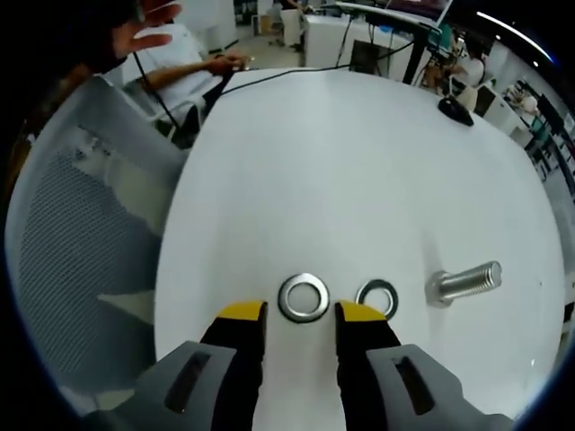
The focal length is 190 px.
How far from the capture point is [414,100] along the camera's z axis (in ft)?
0.837

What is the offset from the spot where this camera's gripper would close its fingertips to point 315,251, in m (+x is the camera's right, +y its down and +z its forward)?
(0.012, -0.038, 0.013)

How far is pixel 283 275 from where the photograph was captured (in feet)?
0.431

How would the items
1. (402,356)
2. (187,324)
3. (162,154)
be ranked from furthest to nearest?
(162,154) → (187,324) → (402,356)

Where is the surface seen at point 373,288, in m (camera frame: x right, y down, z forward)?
(0.058, 0.050, 0.125)

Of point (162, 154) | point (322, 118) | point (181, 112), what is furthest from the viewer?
point (181, 112)

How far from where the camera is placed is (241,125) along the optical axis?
0.204 m

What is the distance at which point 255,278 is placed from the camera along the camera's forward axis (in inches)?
5.13

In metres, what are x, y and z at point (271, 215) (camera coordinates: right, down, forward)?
(-0.018, -0.004, 0.152)

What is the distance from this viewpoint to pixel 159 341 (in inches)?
4.08

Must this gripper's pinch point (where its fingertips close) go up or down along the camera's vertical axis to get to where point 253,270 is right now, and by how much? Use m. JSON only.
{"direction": "up", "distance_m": 0.025}

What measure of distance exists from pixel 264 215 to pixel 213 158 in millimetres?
91

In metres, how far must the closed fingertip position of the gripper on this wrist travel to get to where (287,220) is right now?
0.066

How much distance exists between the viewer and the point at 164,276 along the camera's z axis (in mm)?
129

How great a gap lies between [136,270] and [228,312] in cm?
11.9

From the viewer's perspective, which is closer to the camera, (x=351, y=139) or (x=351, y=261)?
(x=351, y=261)

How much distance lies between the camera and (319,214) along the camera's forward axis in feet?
0.497

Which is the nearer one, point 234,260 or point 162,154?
point 234,260

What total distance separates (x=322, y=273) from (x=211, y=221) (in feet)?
0.325

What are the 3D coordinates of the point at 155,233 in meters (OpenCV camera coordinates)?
(-0.137, 0.013, 0.154)

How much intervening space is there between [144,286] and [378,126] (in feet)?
1.040

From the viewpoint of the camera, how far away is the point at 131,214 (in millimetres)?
131

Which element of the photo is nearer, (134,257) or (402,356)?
(402,356)

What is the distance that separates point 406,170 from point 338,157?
0.077 meters

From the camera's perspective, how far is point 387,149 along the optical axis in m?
0.186

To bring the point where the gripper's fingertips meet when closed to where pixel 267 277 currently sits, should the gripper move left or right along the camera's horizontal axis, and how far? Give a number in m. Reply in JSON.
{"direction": "left", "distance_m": 0.023}

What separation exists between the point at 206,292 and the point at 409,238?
0.555ft
